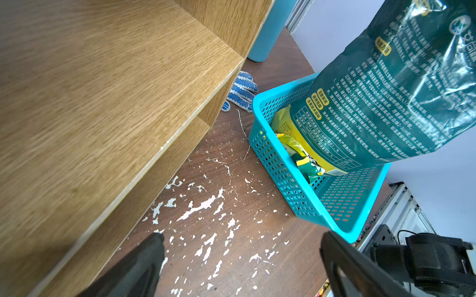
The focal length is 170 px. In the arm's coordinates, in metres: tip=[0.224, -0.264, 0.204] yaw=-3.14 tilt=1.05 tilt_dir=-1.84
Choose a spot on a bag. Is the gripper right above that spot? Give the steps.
Bag: pixel (389, 102)
Going straight down, the gripper lands at: (184, 245)
Error right in the picture ≈ 0.227 m
Error up in the picture ≈ 0.168 m
Picture right, in the arm's axes = (cos(yaw), sin(yaw)) = (cos(-3.14), sin(-3.14)) = (-1.000, -0.002)
Picture up, in the arm's axes = (-sin(yaw), cos(yaw)) = (0.002, -1.000)
Move = error right × picture right + error up × picture up = 0.227 × (-1.000, -0.002) + 0.168 × (0.002, -1.000) = (-0.227, -0.168) m
New position = tip + move = (0.224, -0.264) + (-0.227, -0.168) = (-0.003, -0.432) m
Length of the move = √((-0.227)² + (-0.168)²) = 0.282 m
Lined up (within 0.02 m)? 0.282 ≥ 0.02, so no
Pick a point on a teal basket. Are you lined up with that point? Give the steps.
Teal basket: pixel (333, 202)
Going straight down, the gripper lands at: (184, 245)
Error right in the picture ≈ 0.276 m
Error up in the picture ≈ 0.073 m
Picture right, in the arm's axes = (cos(yaw), sin(yaw)) = (cos(-3.14), sin(-3.14)) = (-1.000, -0.002)
Picture up, in the arm's axes = (-sin(yaw), cos(yaw)) = (0.002, -1.000)
Move = error right × picture right + error up × picture up = 0.276 × (-1.000, -0.002) + 0.073 × (0.002, -1.000) = (-0.276, -0.074) m
New position = tip + move = (0.224, -0.264) + (-0.276, -0.074) = (-0.052, -0.338) m
Length of the move = √((-0.276)² + (-0.074)²) = 0.286 m
Lined up (within 0.02 m)? 0.286 ≥ 0.02, so no
